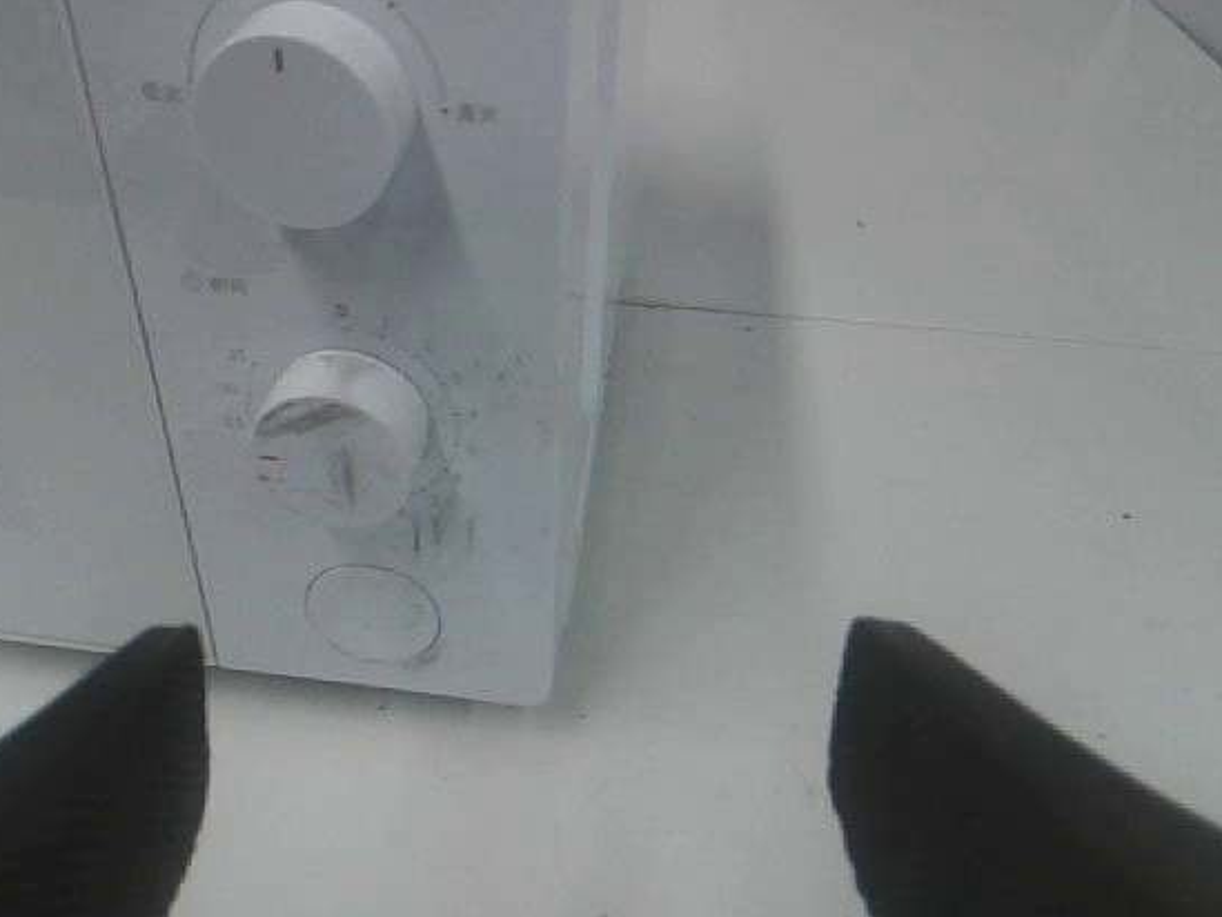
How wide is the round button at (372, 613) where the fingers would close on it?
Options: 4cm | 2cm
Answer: 4cm
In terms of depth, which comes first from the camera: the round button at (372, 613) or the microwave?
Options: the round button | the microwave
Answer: the microwave
